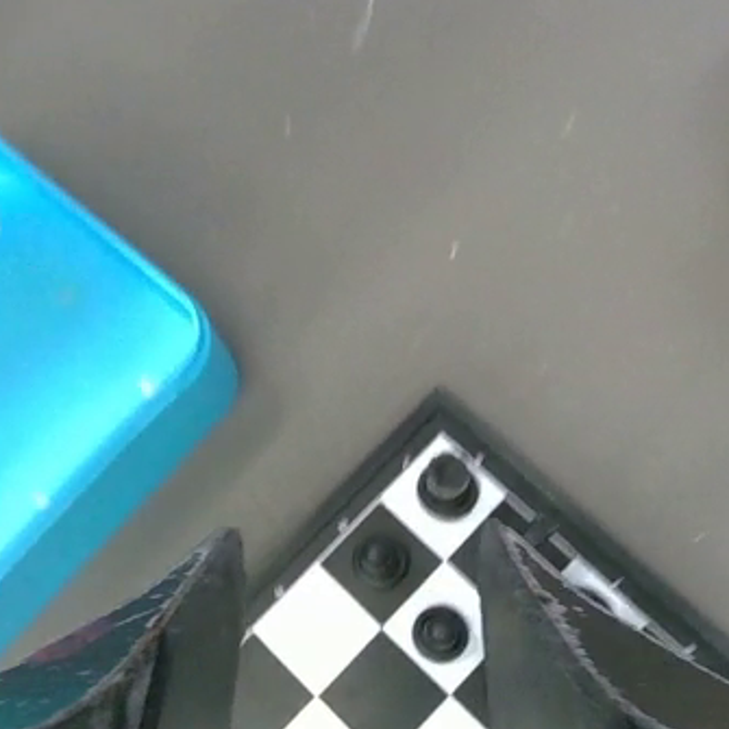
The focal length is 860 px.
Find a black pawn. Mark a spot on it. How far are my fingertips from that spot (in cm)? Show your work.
Where the fingertips would meet: pixel (363, 545), depth ≈ 14.9 cm
Black pawn: pixel (445, 482), depth ≈ 32.9 cm
Forward = object depth − fingertip depth = 32.9 − 14.9 = 18.0 cm
Right of the fingertips ≈ 2.7 cm
Down from the fingertips ≈ 0.0 cm
Straight-line distance = √(forward² + right² + down²) = √(18.0² + 2.7² + 0.0²) = 18.2 cm
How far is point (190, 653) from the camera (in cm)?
10.0
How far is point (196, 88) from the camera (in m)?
0.42
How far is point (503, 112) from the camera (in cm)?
40.9
